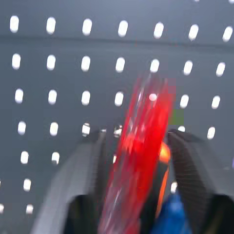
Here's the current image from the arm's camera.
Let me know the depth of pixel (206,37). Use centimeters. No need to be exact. 13 cm
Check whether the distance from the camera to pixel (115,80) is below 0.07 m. No
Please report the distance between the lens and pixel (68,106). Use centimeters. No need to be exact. 14 cm
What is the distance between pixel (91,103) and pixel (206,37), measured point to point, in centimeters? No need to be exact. 9 cm
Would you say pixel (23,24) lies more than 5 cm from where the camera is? Yes
